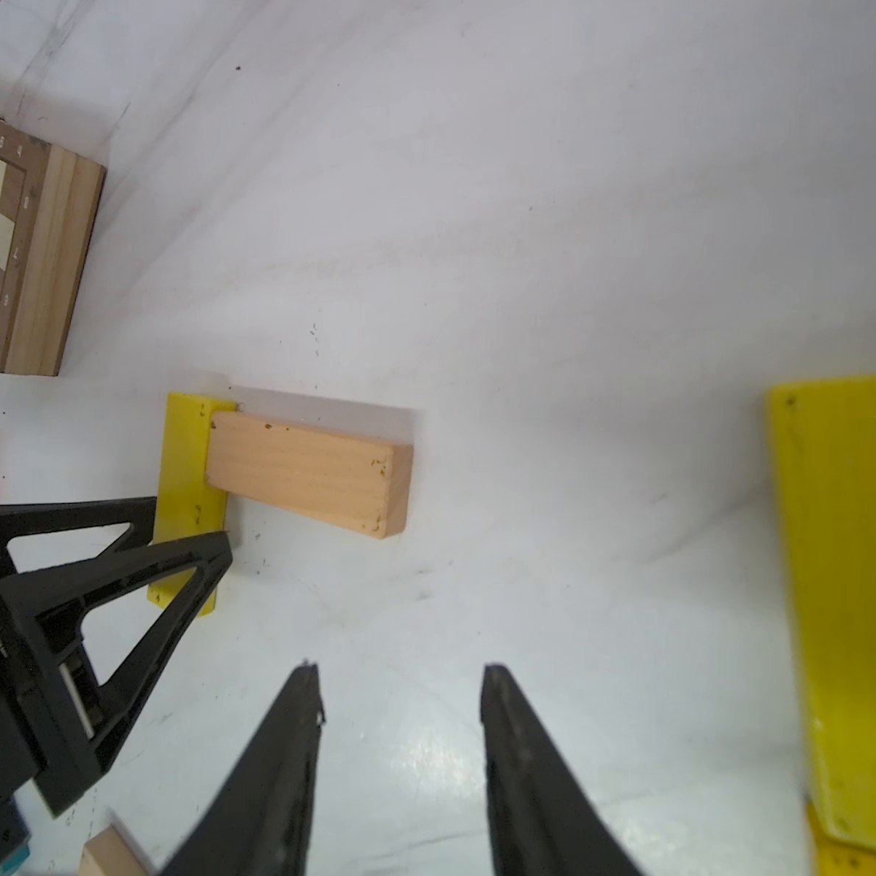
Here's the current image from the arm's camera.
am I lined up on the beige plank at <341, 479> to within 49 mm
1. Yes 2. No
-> 1. Yes
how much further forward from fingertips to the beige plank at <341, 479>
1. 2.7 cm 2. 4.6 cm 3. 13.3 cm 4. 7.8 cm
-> 4. 7.8 cm
